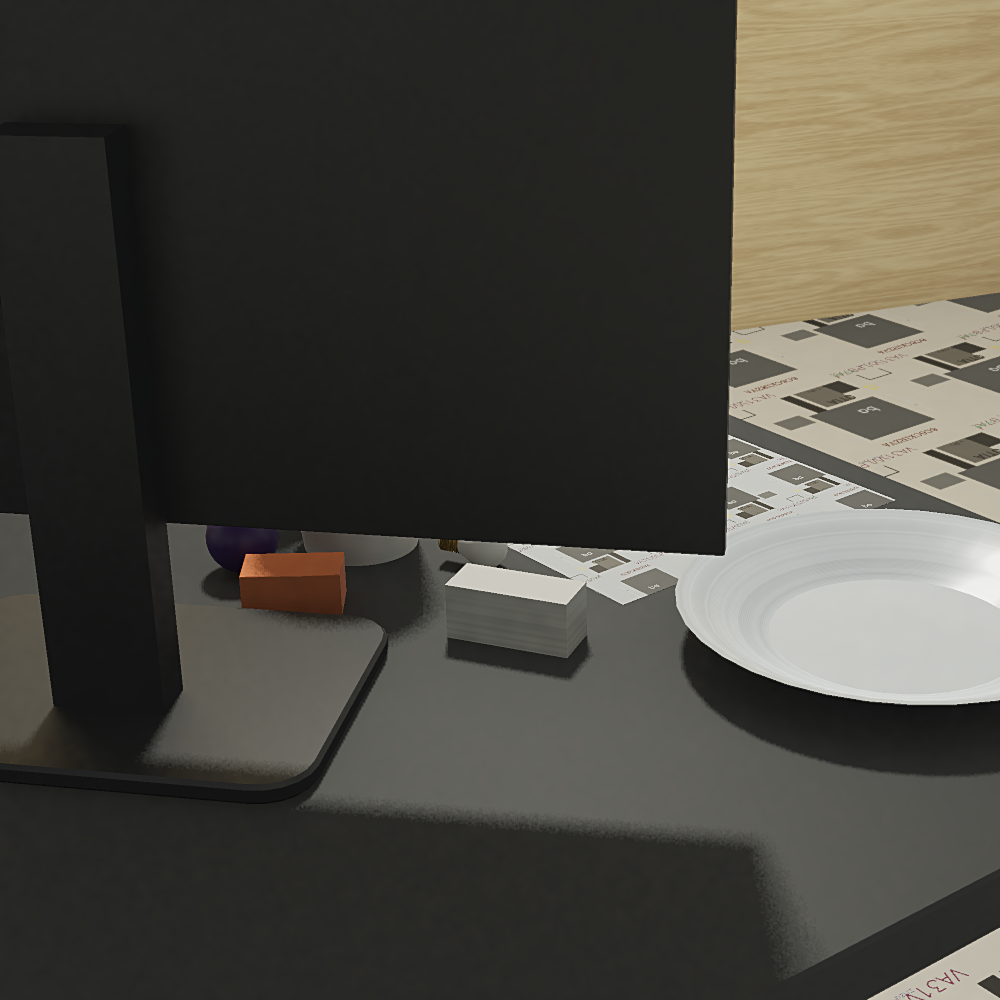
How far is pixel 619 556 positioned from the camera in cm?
109.3

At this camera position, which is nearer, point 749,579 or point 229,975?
point 229,975

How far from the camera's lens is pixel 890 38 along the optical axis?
3706 mm

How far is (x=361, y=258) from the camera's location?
2.764 feet

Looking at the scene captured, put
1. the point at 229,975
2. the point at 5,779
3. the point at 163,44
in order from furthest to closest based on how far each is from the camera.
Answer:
the point at 5,779 > the point at 163,44 > the point at 229,975

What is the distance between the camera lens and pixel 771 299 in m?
3.821

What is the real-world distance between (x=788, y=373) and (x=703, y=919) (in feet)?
9.411

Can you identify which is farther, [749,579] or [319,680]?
[749,579]

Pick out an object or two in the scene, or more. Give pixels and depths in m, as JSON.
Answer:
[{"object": "block", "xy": [516, 610], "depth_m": 0.986}]

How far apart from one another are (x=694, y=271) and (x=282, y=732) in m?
0.282

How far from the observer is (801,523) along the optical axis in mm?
1073

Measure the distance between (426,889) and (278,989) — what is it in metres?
0.083

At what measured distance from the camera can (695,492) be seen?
2.801 ft

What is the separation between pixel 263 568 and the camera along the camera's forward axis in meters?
1.036

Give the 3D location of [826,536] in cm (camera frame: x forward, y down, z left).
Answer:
(106.9, 2.0, -17.5)

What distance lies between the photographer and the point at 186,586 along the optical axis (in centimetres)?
107.3

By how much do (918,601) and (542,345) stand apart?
0.962 feet

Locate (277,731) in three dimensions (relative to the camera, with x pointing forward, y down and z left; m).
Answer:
(0.905, 0.105, 0.101)
